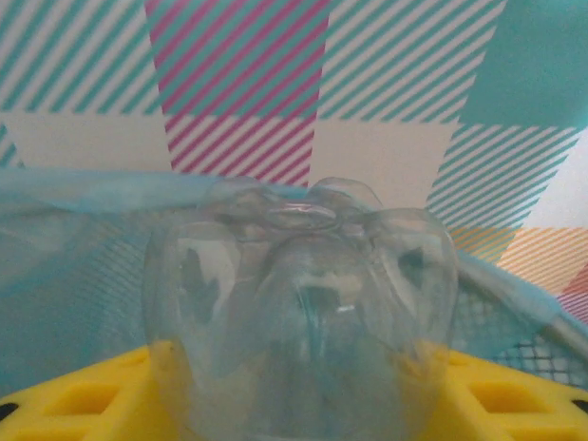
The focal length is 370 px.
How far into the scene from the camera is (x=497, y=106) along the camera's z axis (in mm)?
223

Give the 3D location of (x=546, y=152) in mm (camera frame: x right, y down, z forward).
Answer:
(169, -45, 249)

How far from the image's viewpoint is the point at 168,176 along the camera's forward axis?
23.7 cm

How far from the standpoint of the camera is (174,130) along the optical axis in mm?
216

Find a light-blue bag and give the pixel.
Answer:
(59, 221)

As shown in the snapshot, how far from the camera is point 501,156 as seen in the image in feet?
0.814

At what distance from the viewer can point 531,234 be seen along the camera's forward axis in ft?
0.994

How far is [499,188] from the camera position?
267 millimetres

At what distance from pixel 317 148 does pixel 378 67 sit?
0.191ft

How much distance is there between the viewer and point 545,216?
29.0 centimetres

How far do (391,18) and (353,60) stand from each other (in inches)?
1.03

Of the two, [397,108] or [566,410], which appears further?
[397,108]

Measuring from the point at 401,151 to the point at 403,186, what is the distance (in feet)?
0.096

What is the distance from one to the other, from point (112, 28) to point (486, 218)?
0.900 feet

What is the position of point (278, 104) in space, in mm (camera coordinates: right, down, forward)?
(-9, -66, 211)

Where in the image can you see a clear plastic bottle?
[300,298]

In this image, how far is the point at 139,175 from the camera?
0.236 meters

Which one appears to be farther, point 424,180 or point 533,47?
point 424,180

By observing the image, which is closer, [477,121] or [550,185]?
[477,121]
